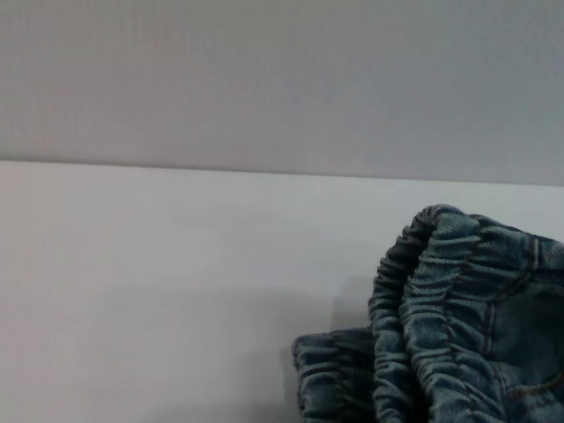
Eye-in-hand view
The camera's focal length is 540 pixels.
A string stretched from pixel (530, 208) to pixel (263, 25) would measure 20.5 centimeters.
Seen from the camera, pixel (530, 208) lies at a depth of 34.6 centimeters.
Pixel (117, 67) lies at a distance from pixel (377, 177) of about 17.5 centimeters.
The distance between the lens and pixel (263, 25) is 27.8 centimeters.
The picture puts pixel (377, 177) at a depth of 35.6 centimeters.
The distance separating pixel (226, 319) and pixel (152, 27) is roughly 15.1 centimeters.
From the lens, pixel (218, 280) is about 27.0 centimeters away.
